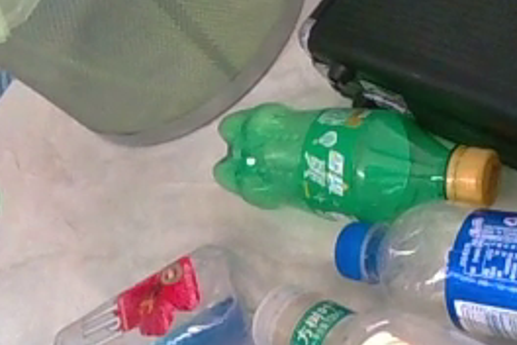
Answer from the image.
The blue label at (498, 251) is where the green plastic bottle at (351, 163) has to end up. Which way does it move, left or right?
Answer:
right
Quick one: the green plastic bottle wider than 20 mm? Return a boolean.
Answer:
true
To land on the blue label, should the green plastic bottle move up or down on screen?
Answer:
down
